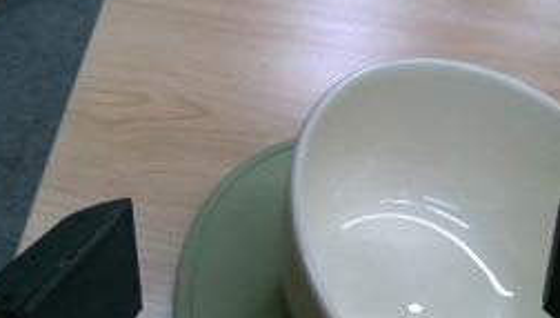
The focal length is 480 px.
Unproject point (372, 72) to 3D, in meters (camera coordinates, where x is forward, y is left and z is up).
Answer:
(0.144, -0.027, 0.025)

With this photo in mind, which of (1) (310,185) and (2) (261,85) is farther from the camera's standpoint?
(2) (261,85)

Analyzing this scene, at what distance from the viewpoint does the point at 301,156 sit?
0.385 feet

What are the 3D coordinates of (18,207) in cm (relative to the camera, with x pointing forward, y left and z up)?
(83.1, 44.3, -8.4)

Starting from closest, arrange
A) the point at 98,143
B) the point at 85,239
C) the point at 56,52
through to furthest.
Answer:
the point at 85,239, the point at 98,143, the point at 56,52

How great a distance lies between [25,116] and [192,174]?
0.872 meters

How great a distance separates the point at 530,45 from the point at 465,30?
0.157 ft

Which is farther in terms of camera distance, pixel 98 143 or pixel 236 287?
pixel 98 143

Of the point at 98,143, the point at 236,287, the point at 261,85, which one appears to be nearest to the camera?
the point at 236,287

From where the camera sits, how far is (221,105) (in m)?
0.216

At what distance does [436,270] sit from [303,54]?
13.0cm

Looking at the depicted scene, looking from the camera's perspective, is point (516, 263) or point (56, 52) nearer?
point (516, 263)

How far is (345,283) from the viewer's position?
16.5 centimetres

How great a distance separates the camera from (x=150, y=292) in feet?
0.522

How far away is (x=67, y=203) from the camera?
17.2 centimetres

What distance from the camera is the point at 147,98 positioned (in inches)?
8.22

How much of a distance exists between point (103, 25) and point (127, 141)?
6.8cm

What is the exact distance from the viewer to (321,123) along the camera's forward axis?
13.0 centimetres

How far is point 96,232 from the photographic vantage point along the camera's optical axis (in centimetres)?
7.9

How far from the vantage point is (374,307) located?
0.537ft

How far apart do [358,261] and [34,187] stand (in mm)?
825

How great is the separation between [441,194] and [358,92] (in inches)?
2.43

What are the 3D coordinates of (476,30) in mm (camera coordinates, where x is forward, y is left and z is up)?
(307, -125, 81)
